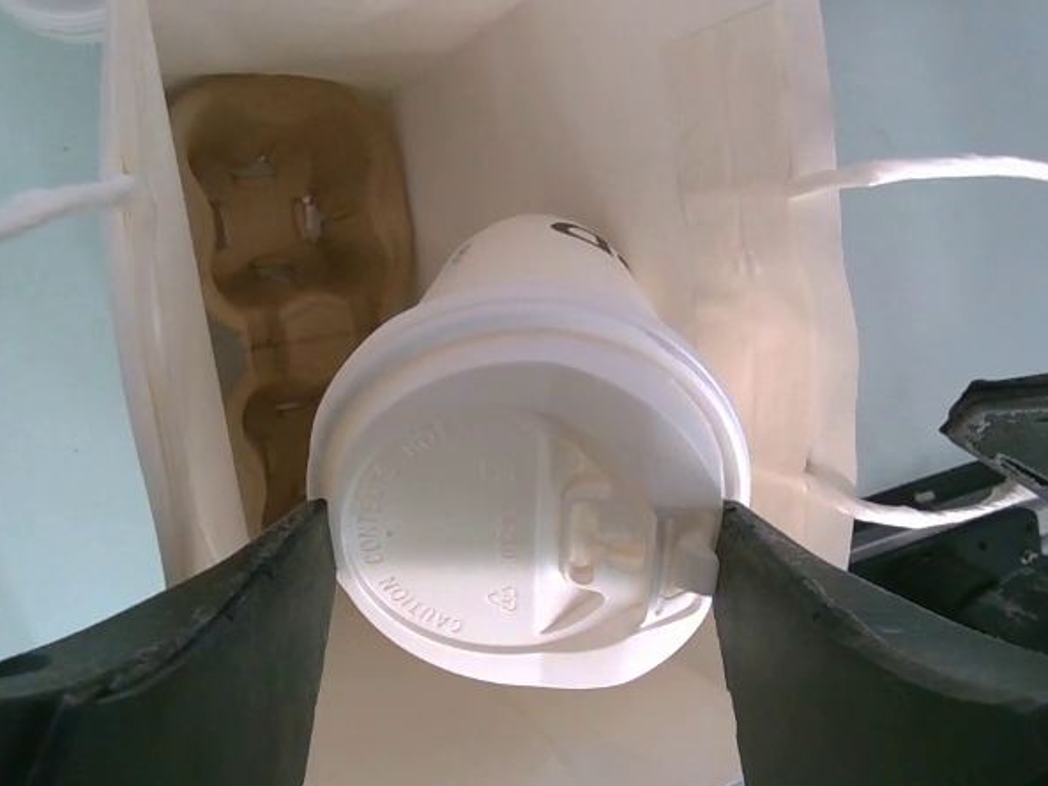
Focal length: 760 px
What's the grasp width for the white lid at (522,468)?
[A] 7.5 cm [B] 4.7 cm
A
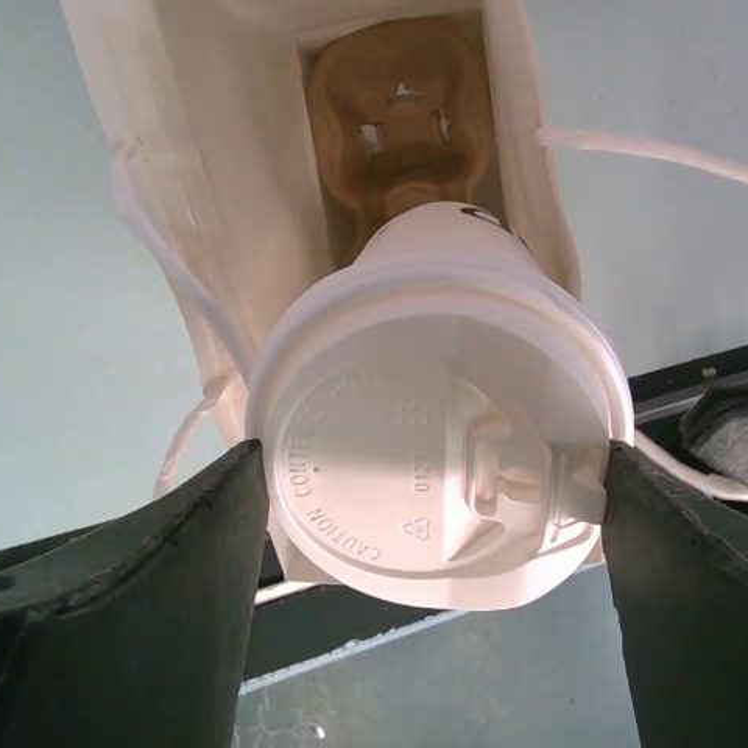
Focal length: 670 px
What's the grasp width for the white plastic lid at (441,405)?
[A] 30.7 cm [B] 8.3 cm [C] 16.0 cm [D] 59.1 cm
B
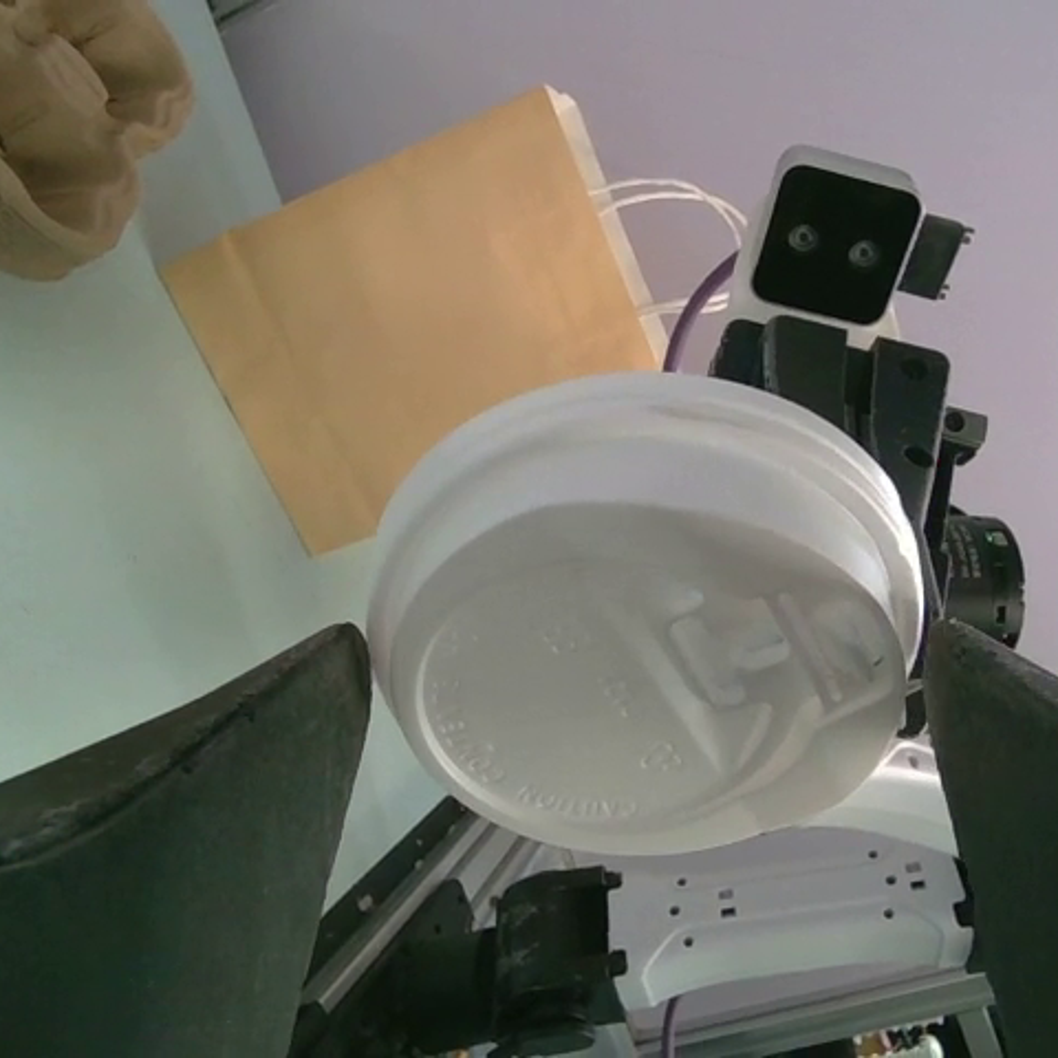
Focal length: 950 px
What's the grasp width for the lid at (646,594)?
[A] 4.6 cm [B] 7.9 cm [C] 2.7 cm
B
